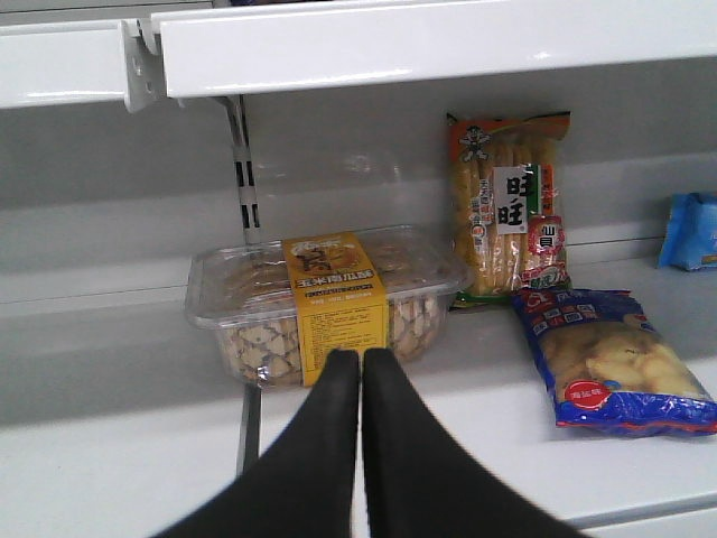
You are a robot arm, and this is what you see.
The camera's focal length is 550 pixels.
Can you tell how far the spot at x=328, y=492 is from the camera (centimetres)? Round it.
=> Roughly 7 centimetres from the viewpoint.
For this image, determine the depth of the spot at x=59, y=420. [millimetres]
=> Its depth is about 469 millimetres.
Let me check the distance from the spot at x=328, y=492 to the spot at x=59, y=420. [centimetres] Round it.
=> Straight line: 49 centimetres.
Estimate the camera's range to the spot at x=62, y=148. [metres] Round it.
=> About 0.58 metres from the camera.
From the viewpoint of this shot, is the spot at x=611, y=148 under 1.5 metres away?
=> Yes.
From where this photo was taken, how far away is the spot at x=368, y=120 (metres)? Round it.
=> 0.60 metres.
